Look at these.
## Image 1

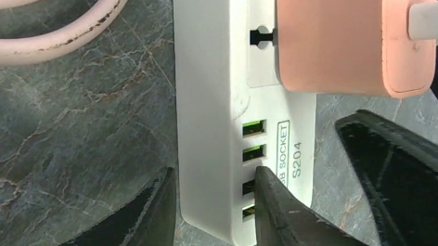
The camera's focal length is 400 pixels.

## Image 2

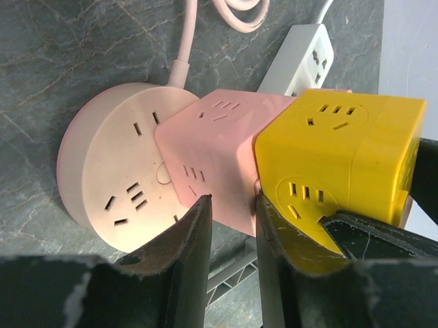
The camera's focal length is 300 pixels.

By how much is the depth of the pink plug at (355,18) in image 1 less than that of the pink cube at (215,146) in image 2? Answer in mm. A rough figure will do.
20 millimeters
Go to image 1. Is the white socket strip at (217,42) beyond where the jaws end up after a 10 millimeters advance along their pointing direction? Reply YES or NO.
YES
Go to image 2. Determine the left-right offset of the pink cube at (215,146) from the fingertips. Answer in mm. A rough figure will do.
Left: 8 millimeters
